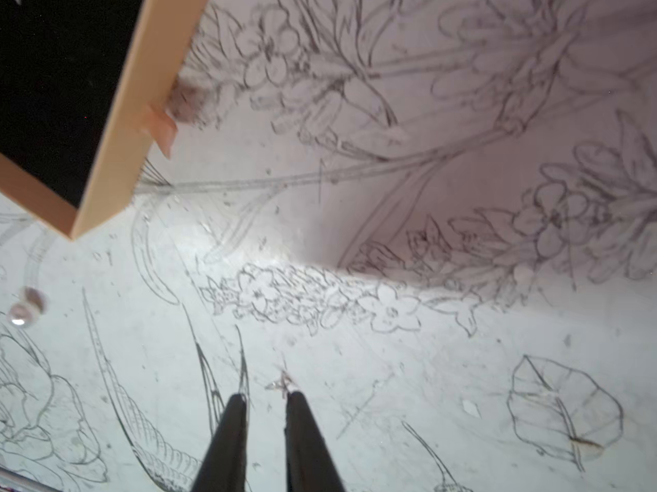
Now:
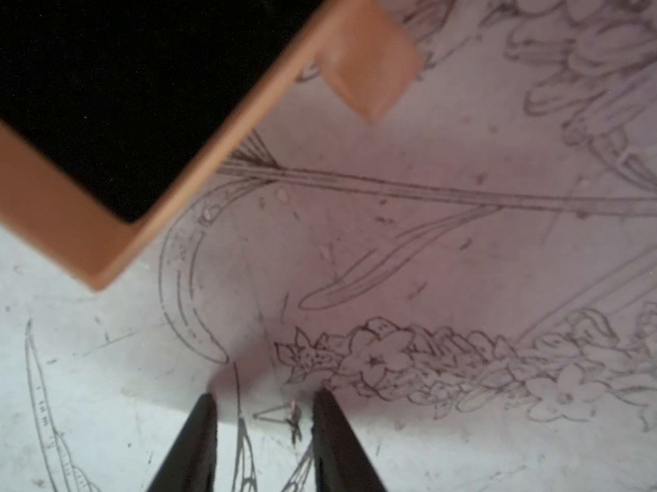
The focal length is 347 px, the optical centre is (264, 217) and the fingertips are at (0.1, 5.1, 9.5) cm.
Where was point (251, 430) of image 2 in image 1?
[205, 352]
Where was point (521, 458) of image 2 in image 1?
[387, 367]
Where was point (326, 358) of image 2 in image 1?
[230, 295]
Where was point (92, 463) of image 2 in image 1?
[128, 382]
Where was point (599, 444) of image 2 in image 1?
[439, 350]
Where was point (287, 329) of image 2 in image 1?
[203, 278]
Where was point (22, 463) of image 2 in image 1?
[94, 383]
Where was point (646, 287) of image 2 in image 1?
[401, 220]
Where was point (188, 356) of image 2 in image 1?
[159, 301]
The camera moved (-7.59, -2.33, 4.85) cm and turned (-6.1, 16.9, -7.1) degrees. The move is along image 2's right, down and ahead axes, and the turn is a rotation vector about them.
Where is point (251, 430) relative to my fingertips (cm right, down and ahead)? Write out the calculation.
Match in image 1: (205, 352)
Lens distortion: small
Without the rotation = (205, 352) rotated by (6.1, -16.9, 7.1) degrees = (79, 307)
Disparity in x = 79 - 251 = -172 px
Pixels from centre = 79 - 264 = -185 px
Depth = (focal length * move right - pixels from centre * move ahead) / disparity = (347 * (-7.59) - (-185) * 4.85) / (-172) = (-2633.73 - (-897.25)) / (-172) = -1736.48 / (-172) = 10.1 cm
Right of the camera: about -0.4 cm
Down from the camera: about 5.8 cm
Offset = (right, down, depth) - fingertips = (-0.4, 5.8, 10.1) - (0.1, 5.1, 9.5) = (-0.5, 0.7, 0.6) cm
Is that point where the fingertips would close? yes
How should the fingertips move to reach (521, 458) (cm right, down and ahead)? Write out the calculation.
Match in image 1: (387, 367)
Lens distortion: small
Without the rotation = (387, 367) rotated by (6.1, -16.9, 7.1) degrees = (262, 325)
Disparity in x = 262 - 521 = -259 px
Pixels from centre = 262 - 264 = -2 px
Depth = (focal length * move right - pixels from centre * move ahead) / disparity = (347 * (-7.59) - (-2) * 4.85) / (-259) = (-2633.73 - (-9.7)) / (-259) = -2624.03 / (-259) = 10.1 cm
Right of the camera: about 7.5 cm
Down from the camera: about 6.6 cm
Offset = (right, down, depth) - fingertips = (7.5, 6.6, 10.1) - (0.1, 5.1, 9.5) = (7.4, 1.5, 0.6) cm
Is that point where the fingertips would close? no
